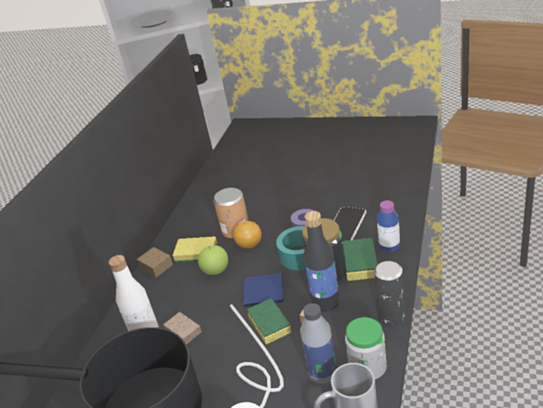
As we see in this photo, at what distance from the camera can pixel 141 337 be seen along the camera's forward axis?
1205mm

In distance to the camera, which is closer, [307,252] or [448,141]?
[307,252]

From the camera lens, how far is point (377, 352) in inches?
43.61

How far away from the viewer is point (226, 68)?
201.5 centimetres

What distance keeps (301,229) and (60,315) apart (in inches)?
23.54

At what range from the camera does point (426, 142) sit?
179.6 centimetres

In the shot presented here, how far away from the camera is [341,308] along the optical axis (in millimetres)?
1312

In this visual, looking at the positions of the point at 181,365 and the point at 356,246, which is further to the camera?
the point at 356,246

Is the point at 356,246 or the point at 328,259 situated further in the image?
the point at 356,246

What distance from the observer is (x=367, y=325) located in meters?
1.125

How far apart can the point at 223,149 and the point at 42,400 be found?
0.909 m

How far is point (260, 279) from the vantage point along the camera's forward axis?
55.73 inches

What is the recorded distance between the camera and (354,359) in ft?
3.686

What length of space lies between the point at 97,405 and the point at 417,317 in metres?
1.507

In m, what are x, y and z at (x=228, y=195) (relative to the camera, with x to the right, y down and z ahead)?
(-0.106, -0.022, 1.535)

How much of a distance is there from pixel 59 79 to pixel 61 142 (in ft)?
3.940

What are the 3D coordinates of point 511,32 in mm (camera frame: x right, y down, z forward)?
(928, -662, 2403)

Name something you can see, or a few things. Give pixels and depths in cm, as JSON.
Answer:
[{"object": "sponge", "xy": [360, 258], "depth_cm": 138.4}]
